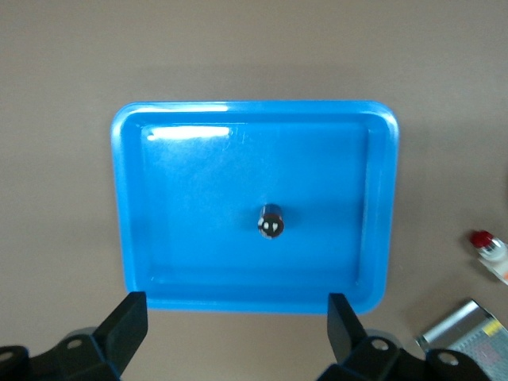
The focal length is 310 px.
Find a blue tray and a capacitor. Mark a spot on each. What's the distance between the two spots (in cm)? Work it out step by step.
Blue tray: at (128, 199), depth: about 37.8 cm
Capacitor: at (270, 221), depth: about 35.2 cm
Difference in the image plane: about 17.6 cm
Depth difference = 37.8 - 35.2 = 2.6 cm
Distance = sqrt(difference in the image plane^2 + depth difference^2) = sqrt(17.6^2 + 2.6^2) = 17.8 cm
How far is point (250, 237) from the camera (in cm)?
40.8
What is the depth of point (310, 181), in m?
0.390
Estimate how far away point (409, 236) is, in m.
0.402
